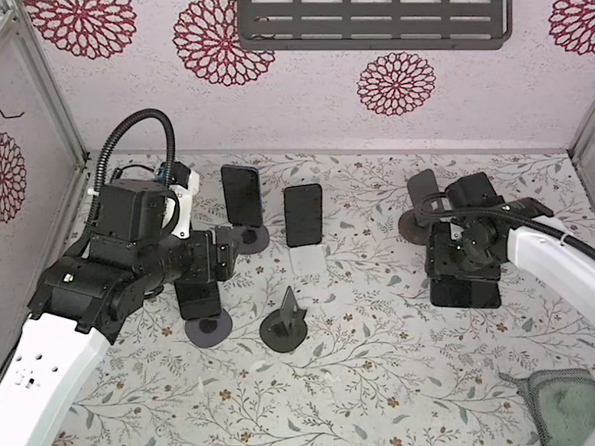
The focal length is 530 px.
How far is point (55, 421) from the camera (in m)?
0.449
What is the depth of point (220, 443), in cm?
83.1
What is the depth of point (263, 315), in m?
0.978
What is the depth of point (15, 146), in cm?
102.2
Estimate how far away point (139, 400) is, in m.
0.877
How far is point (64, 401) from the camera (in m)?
0.455
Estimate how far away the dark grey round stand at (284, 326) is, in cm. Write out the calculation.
Endpoints: (264, 345), (303, 306)
Physical size ≈ 10.0 cm
Size in pixels = √((303 − 264)² + (345 − 306)²) = 55 px
Depth = focal length × physical size ÷ size in pixels = 530 × 10.0 ÷ 55 = 96.4 cm
